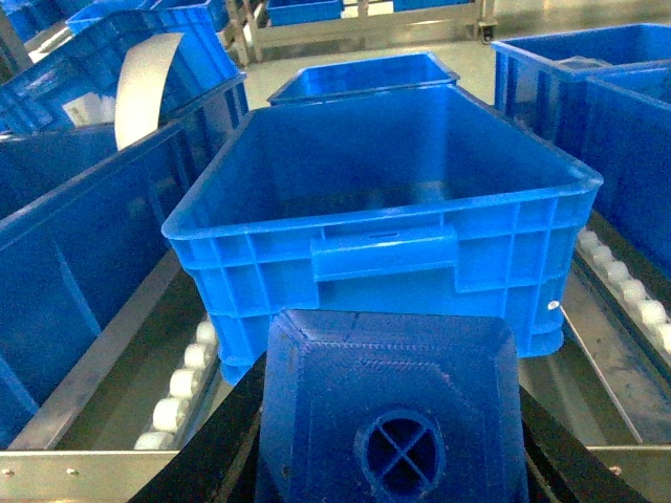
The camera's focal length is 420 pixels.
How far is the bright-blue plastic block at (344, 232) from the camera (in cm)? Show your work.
Physical span ≈ 29.5 cm
Edge pixels: (174, 247), (589, 212)
Apparent span = √((589 − 174)² + (247 − 212)²) = 416 px
Depth = focal length × physical span / apparent span = 420 × 29.5 / 416 = 29.8 cm
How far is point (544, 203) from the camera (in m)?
0.287
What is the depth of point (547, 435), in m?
0.068
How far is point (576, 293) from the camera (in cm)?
40.7
